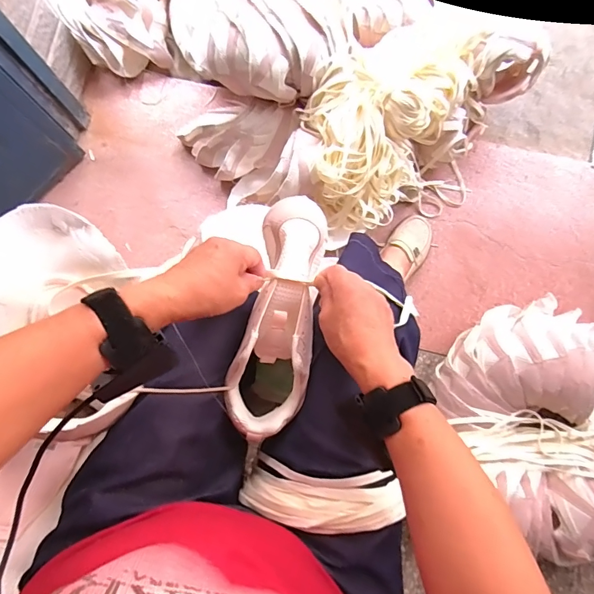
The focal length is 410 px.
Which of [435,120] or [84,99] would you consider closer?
[435,120]

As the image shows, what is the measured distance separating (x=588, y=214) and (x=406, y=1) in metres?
0.596

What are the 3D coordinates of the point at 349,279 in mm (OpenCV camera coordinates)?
(49, -17, 386)

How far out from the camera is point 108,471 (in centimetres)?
39.2

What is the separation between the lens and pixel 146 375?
1.150 ft

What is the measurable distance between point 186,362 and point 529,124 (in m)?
0.984

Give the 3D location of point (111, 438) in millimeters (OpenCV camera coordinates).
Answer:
(-182, 139, 407)

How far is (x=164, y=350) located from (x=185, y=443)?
4.45 inches

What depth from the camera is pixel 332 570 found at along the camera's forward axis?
37.1 cm

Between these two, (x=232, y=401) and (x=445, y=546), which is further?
(x=232, y=401)

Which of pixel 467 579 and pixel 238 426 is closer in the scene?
pixel 467 579

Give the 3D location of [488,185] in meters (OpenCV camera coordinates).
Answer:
(0.431, -0.252, 0.933)

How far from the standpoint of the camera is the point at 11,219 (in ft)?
1.325

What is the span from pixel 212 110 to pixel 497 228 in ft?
2.314

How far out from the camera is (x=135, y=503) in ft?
1.268

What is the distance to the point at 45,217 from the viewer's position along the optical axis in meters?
0.421

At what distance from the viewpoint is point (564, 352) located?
0.695 meters

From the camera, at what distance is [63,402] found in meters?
0.281

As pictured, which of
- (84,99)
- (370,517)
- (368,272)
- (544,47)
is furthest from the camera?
(84,99)

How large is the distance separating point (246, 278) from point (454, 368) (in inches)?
20.85

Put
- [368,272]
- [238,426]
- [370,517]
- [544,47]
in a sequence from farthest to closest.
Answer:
[544,47] > [368,272] > [238,426] > [370,517]

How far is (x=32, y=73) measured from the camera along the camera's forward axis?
0.787 meters

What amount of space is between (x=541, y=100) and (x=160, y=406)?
3.571 ft
